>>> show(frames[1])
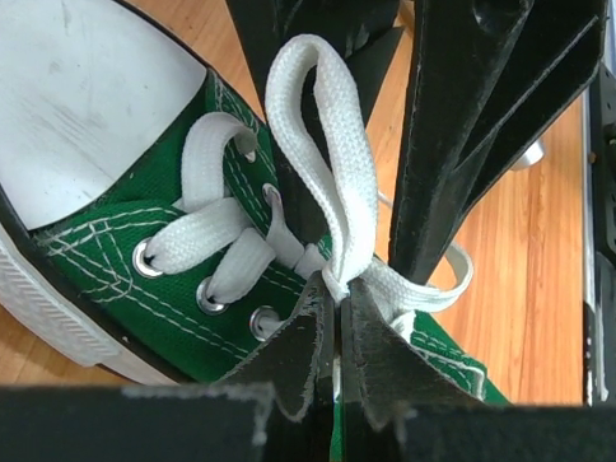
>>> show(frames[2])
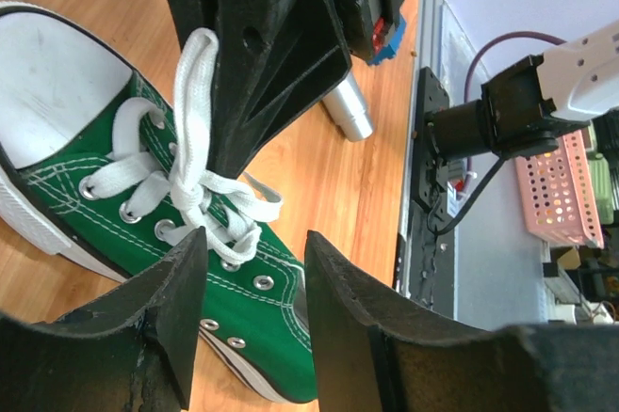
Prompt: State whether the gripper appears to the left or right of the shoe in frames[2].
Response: right

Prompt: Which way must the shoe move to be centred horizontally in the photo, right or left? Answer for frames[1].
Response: right

